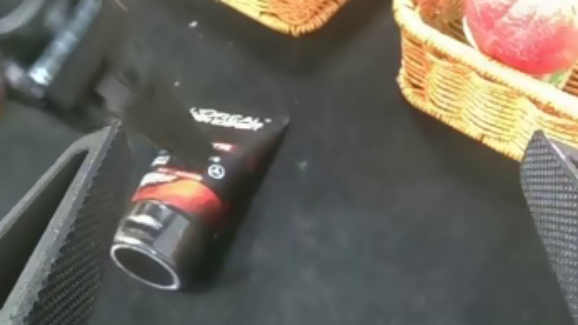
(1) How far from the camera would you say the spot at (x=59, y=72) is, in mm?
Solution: About 202 millimetres from the camera.
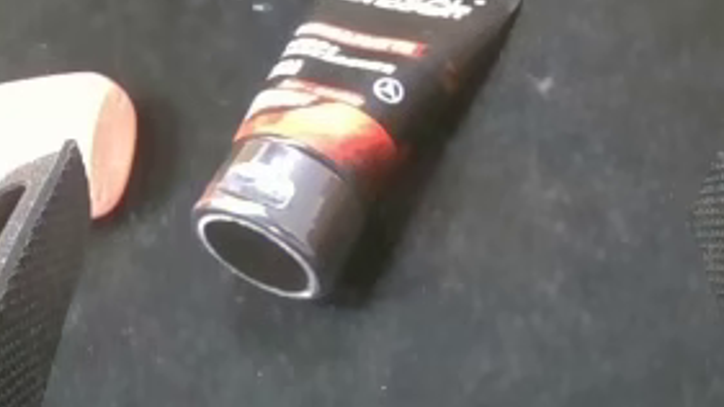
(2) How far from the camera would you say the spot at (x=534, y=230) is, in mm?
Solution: About 262 millimetres from the camera.
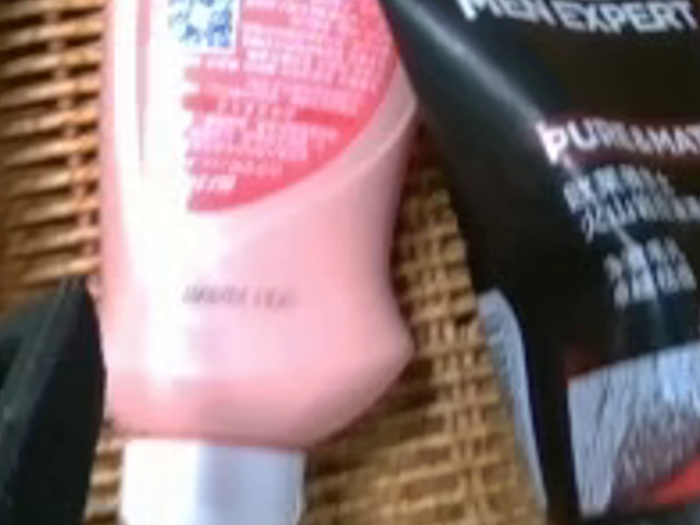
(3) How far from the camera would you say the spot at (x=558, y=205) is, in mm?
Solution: About 172 millimetres from the camera.
